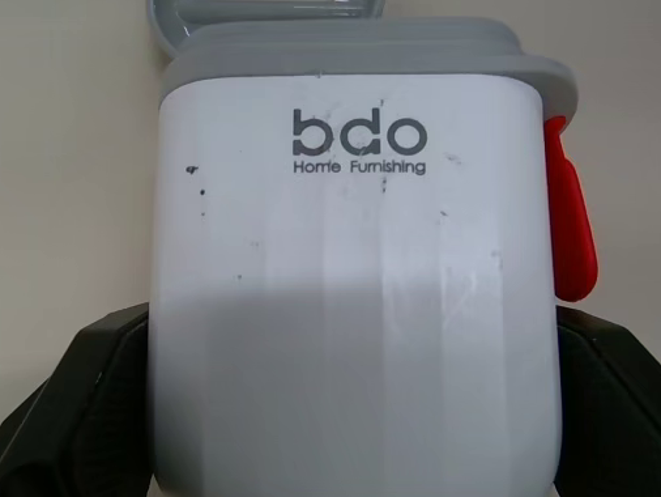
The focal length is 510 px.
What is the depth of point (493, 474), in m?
0.066
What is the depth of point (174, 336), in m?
0.071
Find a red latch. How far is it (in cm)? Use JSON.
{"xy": [568, 221], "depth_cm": 8.0}
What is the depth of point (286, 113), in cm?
7.4
